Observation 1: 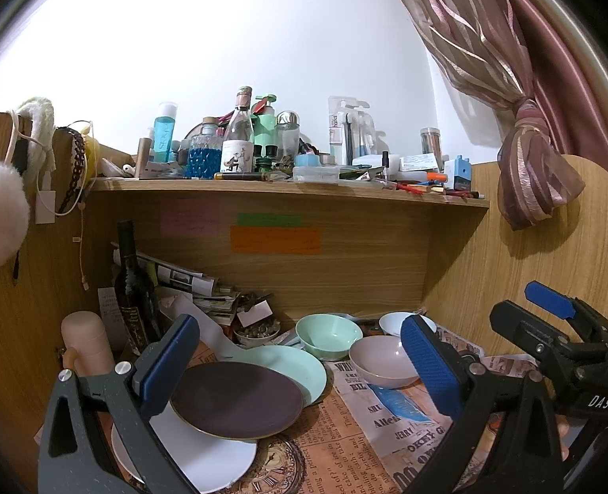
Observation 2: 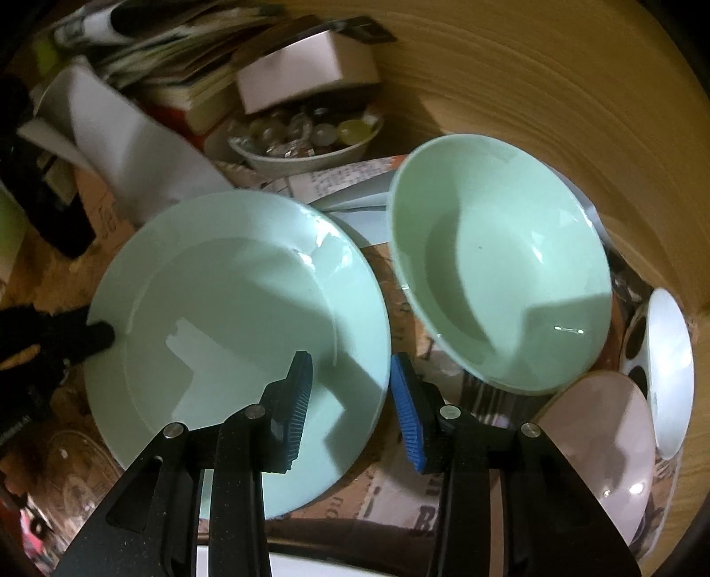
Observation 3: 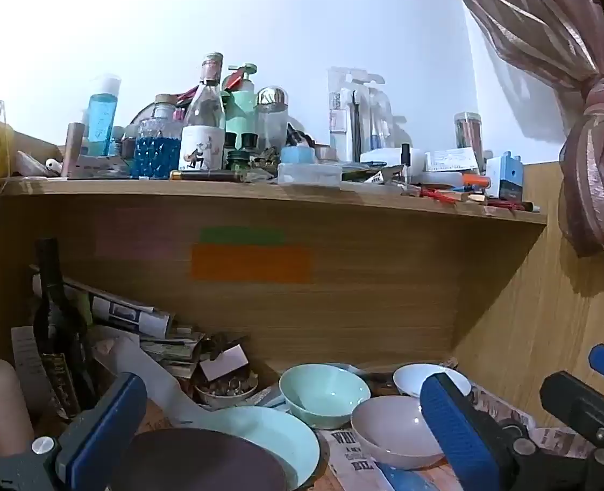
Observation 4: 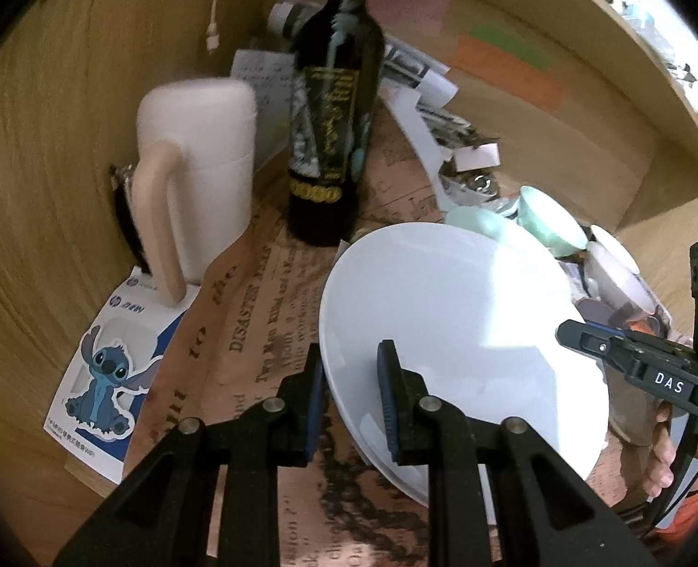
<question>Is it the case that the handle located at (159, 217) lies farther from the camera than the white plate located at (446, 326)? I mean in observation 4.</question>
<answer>no</answer>
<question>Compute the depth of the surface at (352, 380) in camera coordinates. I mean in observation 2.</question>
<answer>12.5 centimeters</answer>
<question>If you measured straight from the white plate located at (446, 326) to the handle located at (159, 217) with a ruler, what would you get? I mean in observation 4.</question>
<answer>16.8 centimeters</answer>
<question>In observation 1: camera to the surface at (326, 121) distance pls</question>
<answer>54.2 centimeters</answer>
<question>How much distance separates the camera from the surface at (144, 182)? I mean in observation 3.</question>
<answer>30.7 centimeters</answer>
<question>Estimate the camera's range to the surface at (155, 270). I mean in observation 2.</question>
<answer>15.1 centimeters</answer>
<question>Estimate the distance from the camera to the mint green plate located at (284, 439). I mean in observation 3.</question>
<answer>40.5 centimeters</answer>
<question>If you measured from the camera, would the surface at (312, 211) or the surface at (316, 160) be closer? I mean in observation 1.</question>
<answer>the surface at (316, 160)</answer>
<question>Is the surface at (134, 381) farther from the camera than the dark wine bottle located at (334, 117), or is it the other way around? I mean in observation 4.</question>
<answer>the dark wine bottle located at (334, 117)</answer>
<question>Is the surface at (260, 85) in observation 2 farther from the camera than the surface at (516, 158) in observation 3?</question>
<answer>no</answer>
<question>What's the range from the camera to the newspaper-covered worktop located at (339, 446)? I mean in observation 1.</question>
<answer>23.8 centimeters</answer>
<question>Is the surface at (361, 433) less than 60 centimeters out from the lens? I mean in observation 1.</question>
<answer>yes</answer>
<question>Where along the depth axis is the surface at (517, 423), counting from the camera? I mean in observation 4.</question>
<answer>6.5 centimeters</answer>
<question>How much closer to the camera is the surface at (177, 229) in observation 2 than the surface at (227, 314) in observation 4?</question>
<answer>4.0 centimeters</answer>
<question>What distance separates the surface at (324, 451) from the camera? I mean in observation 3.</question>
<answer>38.8 centimeters</answer>
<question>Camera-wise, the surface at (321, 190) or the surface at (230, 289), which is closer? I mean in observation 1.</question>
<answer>the surface at (321, 190)</answer>
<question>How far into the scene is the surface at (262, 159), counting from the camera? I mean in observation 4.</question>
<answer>26.3 centimeters</answer>
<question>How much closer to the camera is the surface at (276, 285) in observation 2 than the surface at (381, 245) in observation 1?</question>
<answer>45.0 centimeters</answer>
